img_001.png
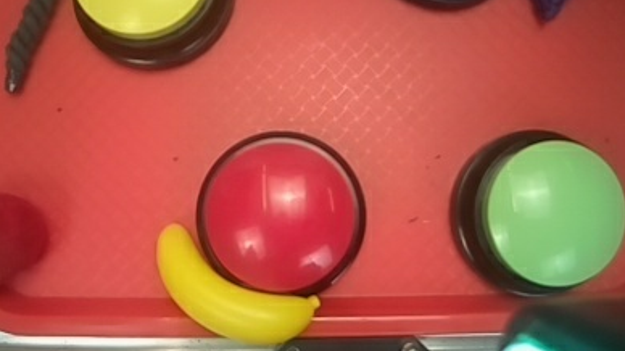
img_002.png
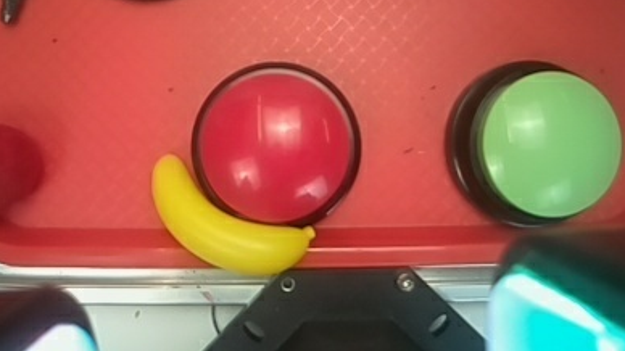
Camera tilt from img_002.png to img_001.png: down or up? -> up
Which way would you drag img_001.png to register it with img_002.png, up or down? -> up
